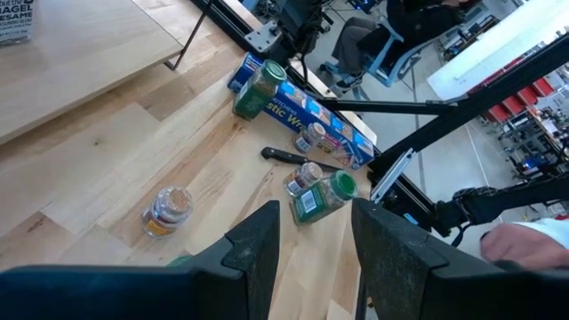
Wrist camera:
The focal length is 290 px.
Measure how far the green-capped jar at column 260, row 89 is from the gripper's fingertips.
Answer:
about 39.1 centimeters
